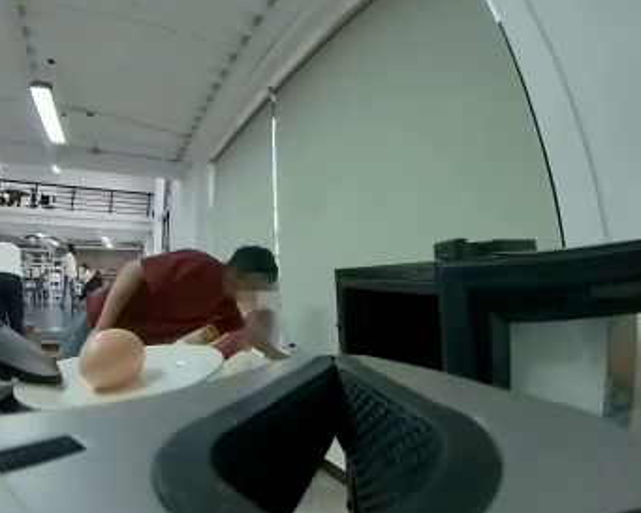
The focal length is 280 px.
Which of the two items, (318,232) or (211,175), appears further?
(211,175)

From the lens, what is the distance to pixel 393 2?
1.145 meters

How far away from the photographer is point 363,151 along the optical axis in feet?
4.516

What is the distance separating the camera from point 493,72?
81.7 cm

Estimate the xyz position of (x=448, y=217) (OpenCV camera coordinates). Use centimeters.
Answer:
(49.1, -14.4, 102.7)

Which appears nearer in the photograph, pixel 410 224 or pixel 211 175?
pixel 410 224

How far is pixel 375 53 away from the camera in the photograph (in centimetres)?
127.9

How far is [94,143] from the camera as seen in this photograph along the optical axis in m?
3.301

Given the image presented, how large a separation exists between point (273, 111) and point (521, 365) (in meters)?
2.441

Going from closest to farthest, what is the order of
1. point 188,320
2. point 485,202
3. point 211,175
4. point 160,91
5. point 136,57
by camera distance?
point 485,202 → point 188,320 → point 136,57 → point 160,91 → point 211,175

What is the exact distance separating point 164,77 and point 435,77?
8.646 ft

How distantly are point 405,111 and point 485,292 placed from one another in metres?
1.232

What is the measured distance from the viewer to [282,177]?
6.644 feet

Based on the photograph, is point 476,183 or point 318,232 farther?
point 318,232

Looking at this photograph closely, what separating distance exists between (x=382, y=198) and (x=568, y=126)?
850 mm

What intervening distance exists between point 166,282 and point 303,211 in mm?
1003

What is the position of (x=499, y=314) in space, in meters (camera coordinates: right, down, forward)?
(0.114, 0.040, 0.166)

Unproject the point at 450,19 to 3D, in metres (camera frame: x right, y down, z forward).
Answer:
(0.565, -1.018, 0.916)

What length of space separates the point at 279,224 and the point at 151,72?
2029 millimetres

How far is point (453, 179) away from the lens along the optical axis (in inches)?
39.34

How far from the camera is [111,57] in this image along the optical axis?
1.877 metres

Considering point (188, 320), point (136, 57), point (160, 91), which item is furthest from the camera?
point (160, 91)

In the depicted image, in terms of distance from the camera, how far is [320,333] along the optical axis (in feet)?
5.556
